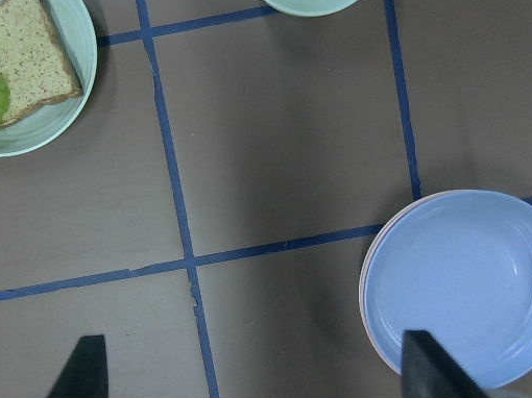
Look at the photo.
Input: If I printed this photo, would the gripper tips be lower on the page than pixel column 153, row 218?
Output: yes
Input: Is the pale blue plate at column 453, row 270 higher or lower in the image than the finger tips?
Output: higher
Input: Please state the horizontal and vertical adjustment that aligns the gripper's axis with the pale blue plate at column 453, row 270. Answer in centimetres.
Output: right 23.1, down 8.2
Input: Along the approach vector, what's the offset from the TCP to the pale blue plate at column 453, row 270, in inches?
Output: 13.0
